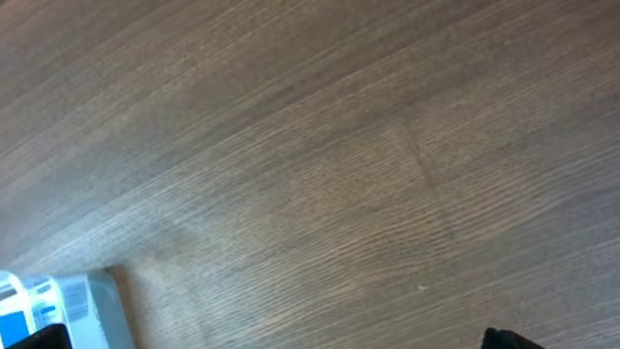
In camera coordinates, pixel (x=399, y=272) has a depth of 30 cm.
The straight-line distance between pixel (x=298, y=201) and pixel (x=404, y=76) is 12 cm.
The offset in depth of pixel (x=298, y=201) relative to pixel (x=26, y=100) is -6 cm.
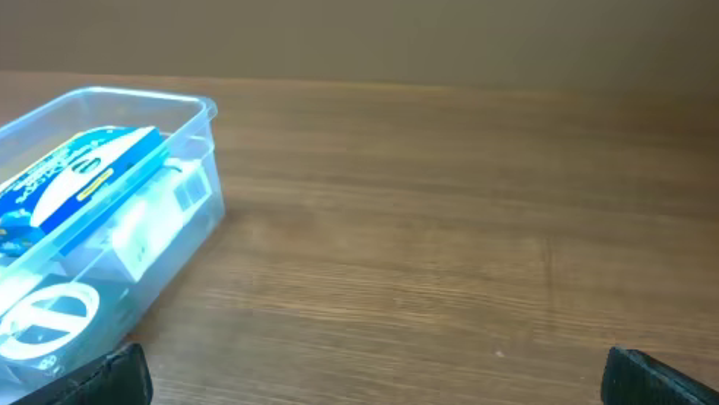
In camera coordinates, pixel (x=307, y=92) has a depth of 60 cm.
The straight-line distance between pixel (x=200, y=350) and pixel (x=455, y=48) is 45 cm.
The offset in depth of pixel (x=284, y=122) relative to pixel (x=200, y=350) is 24 cm.
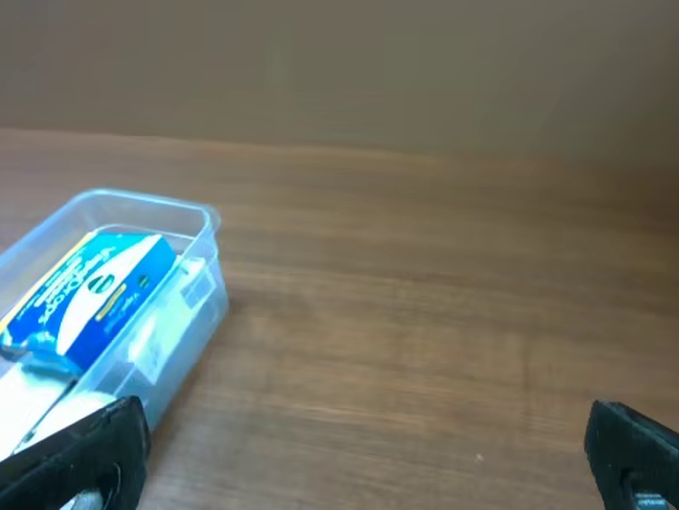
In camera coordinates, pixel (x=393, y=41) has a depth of 52 cm.
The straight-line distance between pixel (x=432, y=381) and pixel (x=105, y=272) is 26 cm.
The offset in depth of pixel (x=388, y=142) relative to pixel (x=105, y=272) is 26 cm.
